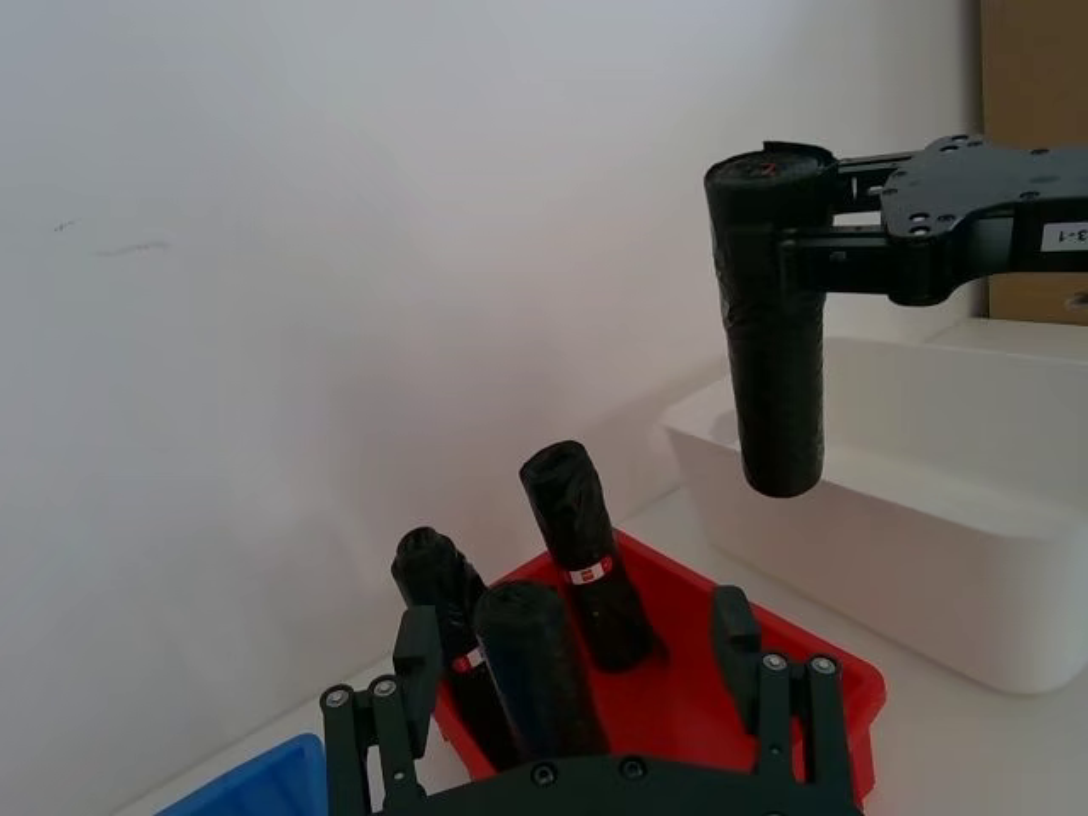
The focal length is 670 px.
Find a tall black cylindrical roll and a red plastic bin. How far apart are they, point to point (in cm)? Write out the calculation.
Tall black cylindrical roll: pixel (561, 480), depth ≈ 38.9 cm
Red plastic bin: pixel (667, 709), depth ≈ 41.2 cm
Difference across the image ≈ 15.9 cm
Depth difference = 41.2 − 38.9 = 2.3 cm
Distance = √(difference across the image² + depth difference²) = √(15.9² + 2.3²) = 16.1 cm
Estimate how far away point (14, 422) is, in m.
0.39
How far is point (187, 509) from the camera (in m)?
0.45
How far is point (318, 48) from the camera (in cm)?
43.7
